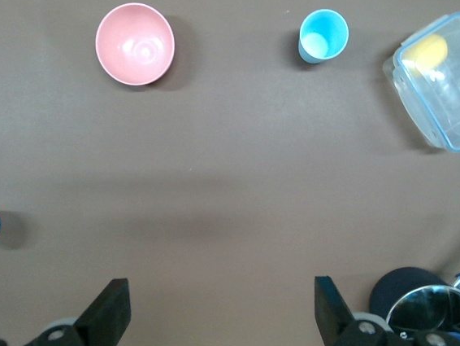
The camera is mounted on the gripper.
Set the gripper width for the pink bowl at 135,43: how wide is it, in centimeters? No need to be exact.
14 cm
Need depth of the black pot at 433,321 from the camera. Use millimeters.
588 mm
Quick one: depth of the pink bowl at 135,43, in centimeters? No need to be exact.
58 cm
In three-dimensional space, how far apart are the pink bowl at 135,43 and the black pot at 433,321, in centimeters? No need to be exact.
76 cm
